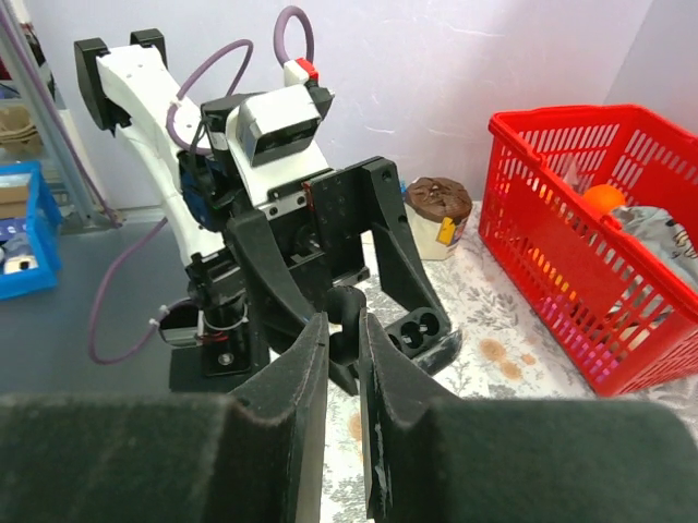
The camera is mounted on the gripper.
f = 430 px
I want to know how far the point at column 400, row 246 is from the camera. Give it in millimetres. 284 mm
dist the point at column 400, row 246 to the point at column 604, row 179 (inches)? 29.5 in
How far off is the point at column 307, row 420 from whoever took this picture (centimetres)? 7.2 cm
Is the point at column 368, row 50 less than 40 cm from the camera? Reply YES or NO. NO
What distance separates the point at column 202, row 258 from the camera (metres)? 0.547 m
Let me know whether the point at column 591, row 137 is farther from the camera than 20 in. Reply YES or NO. YES
